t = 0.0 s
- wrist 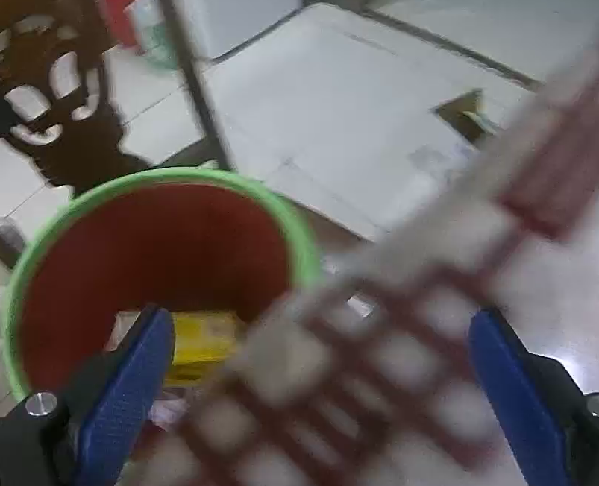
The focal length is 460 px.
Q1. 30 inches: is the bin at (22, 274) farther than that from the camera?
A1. no

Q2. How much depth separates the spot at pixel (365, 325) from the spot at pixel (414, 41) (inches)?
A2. 51.3 inches

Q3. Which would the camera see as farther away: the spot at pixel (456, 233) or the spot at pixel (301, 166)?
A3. the spot at pixel (301, 166)

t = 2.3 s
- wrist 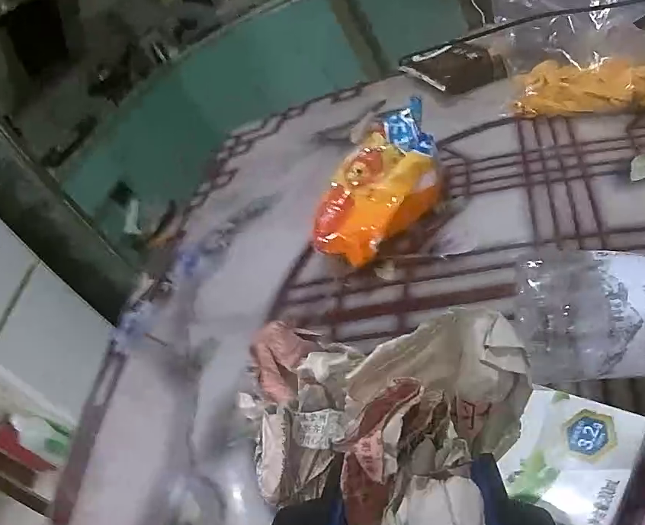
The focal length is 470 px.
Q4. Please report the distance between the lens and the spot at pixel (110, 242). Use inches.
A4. 71.4 inches

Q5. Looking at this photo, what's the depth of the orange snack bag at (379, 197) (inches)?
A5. 13.0 inches

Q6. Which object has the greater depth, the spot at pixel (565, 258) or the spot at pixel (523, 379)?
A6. the spot at pixel (565, 258)

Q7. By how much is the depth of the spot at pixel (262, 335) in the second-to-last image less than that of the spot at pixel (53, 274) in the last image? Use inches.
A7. 59.3 inches

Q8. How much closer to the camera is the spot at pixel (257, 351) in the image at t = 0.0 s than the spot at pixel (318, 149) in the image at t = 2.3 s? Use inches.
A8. 13.2 inches

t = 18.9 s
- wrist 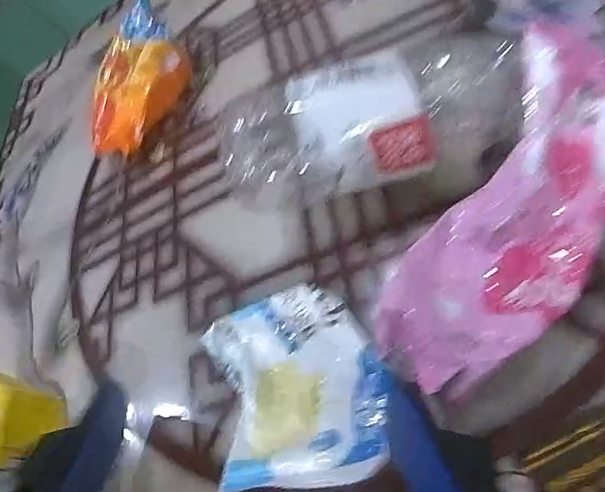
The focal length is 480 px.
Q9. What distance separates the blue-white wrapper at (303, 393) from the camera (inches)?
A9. 7.1 inches

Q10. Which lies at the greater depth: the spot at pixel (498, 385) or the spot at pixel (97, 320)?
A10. the spot at pixel (97, 320)

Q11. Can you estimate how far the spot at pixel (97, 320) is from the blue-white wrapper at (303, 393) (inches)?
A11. 7.2 inches

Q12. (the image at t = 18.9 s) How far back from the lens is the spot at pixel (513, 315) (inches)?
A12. 5.9 inches

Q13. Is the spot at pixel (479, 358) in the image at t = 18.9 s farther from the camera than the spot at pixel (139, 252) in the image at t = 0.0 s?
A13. no

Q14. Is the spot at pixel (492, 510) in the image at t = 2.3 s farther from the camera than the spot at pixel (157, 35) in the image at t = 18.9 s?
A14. no

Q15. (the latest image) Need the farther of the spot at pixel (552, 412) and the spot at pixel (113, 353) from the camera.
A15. the spot at pixel (113, 353)

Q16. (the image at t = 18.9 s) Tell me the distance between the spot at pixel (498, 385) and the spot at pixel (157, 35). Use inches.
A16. 12.8 inches

